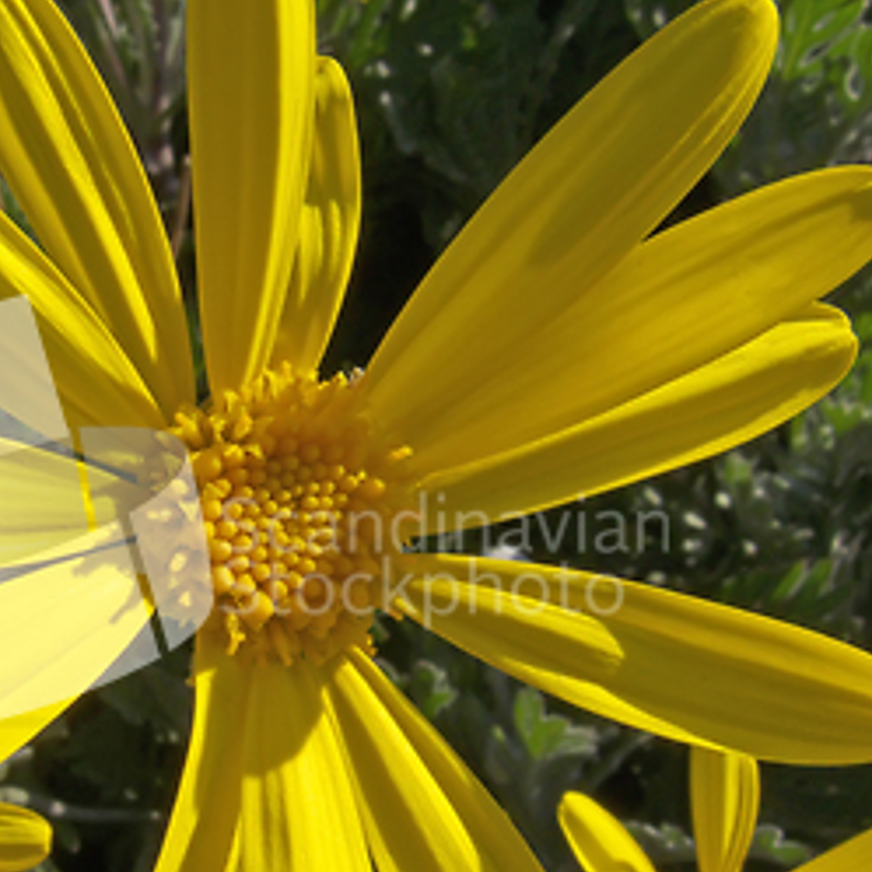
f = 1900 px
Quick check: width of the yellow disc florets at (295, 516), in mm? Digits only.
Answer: 11
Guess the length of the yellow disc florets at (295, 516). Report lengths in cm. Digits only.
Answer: 1.6
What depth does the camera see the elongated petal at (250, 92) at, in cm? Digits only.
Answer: 9.8
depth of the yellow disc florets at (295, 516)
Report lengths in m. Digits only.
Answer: 0.108
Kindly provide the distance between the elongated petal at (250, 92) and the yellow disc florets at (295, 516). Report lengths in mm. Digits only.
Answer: 24
